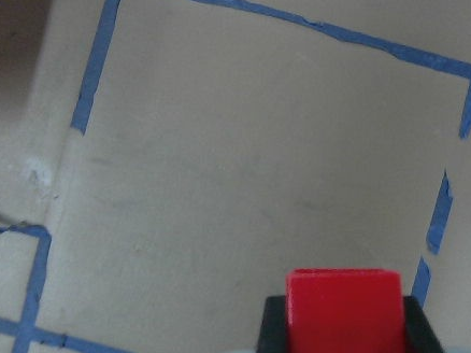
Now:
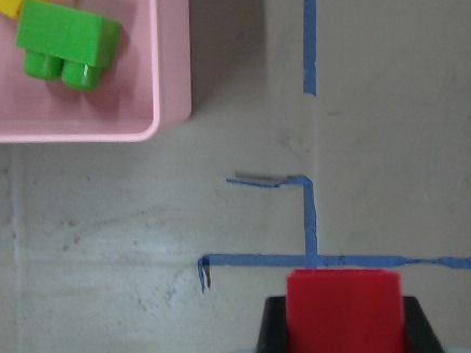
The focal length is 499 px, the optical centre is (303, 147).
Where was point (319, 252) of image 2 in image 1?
[38, 323]
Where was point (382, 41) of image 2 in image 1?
[181, 92]
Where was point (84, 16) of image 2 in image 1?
out of view
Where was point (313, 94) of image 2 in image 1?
[81, 131]
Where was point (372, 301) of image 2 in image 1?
moved
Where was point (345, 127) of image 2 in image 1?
[110, 182]
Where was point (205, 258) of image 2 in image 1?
out of view
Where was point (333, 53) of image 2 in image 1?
[120, 89]
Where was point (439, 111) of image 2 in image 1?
[227, 194]
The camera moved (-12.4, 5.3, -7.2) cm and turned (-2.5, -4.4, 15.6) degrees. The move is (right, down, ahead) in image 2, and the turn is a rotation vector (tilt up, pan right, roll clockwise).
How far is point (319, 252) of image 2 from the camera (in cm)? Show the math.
In image 1: (38, 323)
Lens distortion: small
Corrected for the turn = (38, 323) rotated by (2.5, 4.4, -15.6) degrees = (139, 350)
Parallax in x = 139 - 319 = -180 px
Pixels from centre = 139 - 303 = -164 px
Depth = (focal length · move right - pixels from centre · move ahead) / parallax = (499 · (-12.4) - (-164) · (-7.2)) / (-180) = (-6187.6 - 1180.8) / (-180) = -7368.4 / (-180) = 40.9 cm
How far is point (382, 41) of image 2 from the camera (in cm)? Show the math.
In image 1: (181, 92)
Lens distortion: small
Corrected for the turn = (181, 92) rotated by (2.5, 4.4, -15.6) degrees = (207, 101)
Parallax in x = 207 - 382 = -175 px
Pixels from centre = 207 - 303 = -96 px
Depth = (focal length · move right - pixels from centre · move ahead) / parallax = (499 · (-12.4) - (-96) · (-7.2)) / (-175) = (-6187.6 - 691.2) / (-175) = -6878.8 / (-175) = 39.3 cm
